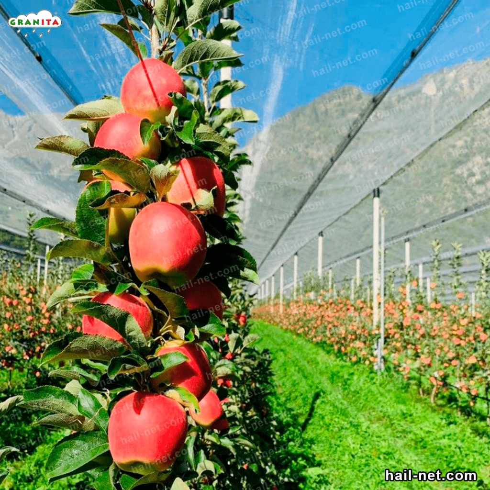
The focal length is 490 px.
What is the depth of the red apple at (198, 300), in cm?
102.4
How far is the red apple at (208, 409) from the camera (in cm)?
129.9
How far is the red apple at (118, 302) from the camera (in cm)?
92.9
